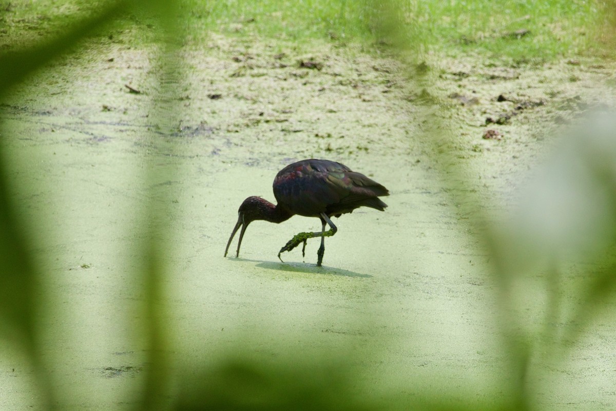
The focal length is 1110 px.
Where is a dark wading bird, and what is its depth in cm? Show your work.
Pixel: (311, 200)
Edge pixels: (237, 221), (380, 184)
Size in the image = √((380 − 237)² + (221 − 184)²) = 148 px
Physical size ≈ 36.0 cm
Depth = focal length × physical size ÷ size in the image = 1110 × 36.0 ÷ 148 = 270.0 cm
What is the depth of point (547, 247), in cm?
111.7
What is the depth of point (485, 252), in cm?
111.6
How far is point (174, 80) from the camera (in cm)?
109.2
